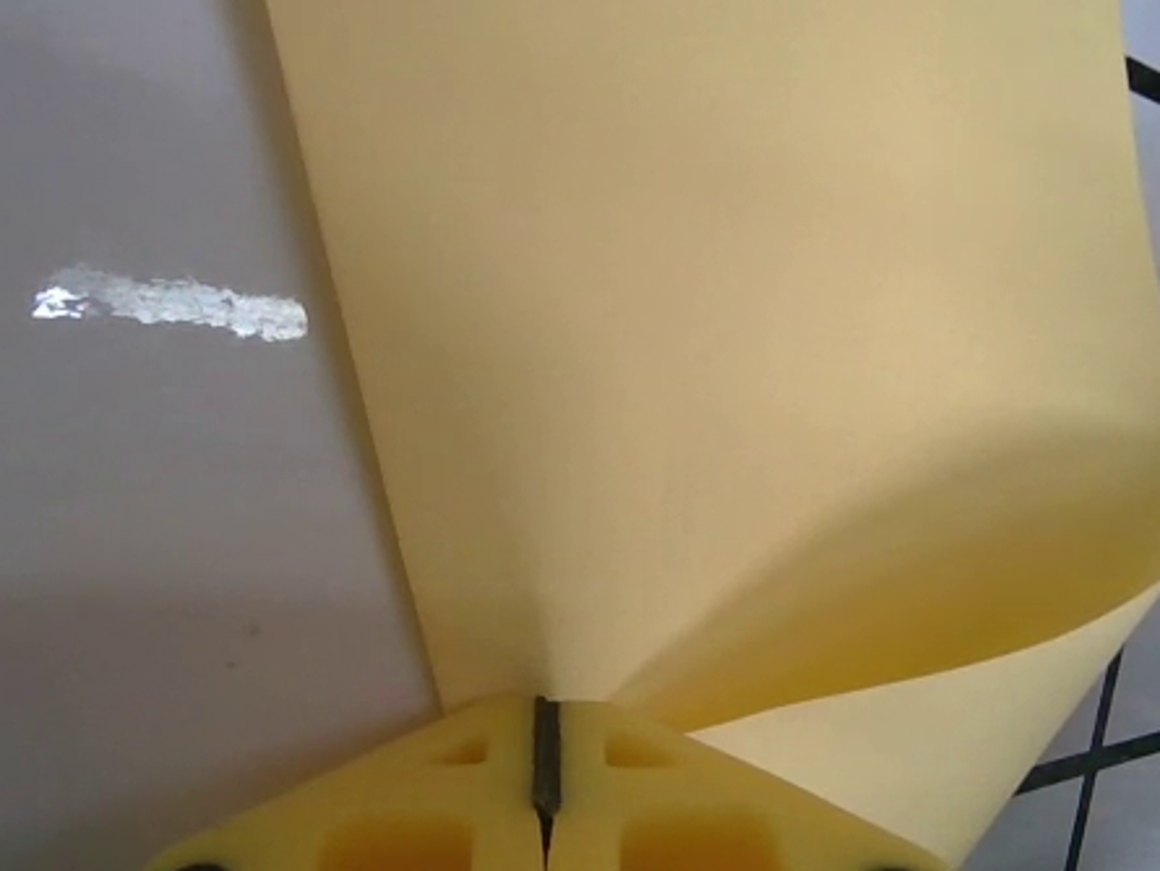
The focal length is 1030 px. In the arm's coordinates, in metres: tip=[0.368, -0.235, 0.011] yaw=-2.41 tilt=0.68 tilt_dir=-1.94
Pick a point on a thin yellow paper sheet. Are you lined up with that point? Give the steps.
Thin yellow paper sheet: pixel (746, 267)
Where the gripper would land if lowered straight down: (529, 739)
Gap right in the picture ≈ 0.025 m
Gap up in the picture ≈ 0.044 m
Picture right, in the arm's axes = (cos(yaw), sin(yaw)) = (cos(-2.41), sin(-2.41)) = (-0.744, -0.668)
Picture up, in the arm's axes = (-sin(yaw), cos(yaw)) = (0.668, -0.744)
Move = gap right × picture right + gap up × picture up = 0.025 × (-0.744, -0.668) + 0.044 × (0.668, -0.744) = (0.011, -0.049) m
Target = tip + move = (0.368, -0.235) + (0.011, -0.049) = (0.379, -0.284) m
Length of the move = √(0.011² + (-0.049)²) = 0.050 m
Lined up (within 0.02 m)? 0.050 ≥ 0.02, so no
